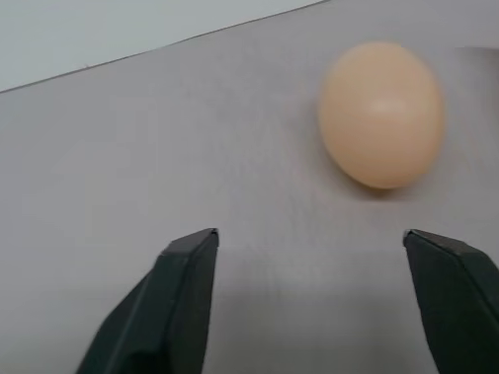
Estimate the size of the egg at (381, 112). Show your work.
Actual size ≈ 4.4 cm
Endpoints: (381, 42), (381, 187)
Apparent size = 187 - 42 = 145 px
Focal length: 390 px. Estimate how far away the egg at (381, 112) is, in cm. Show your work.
Distance from the camera = focal length · actual size / apparent size = 390 · 4.4 / 145 = 11.8 cm
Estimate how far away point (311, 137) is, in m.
0.140
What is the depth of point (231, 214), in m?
0.121
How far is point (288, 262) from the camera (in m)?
0.114
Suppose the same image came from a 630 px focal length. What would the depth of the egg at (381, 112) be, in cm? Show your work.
Distance from the camera = focal length · actual size / apparent size = 630 · 4.4 / 145 = 19.1 cm
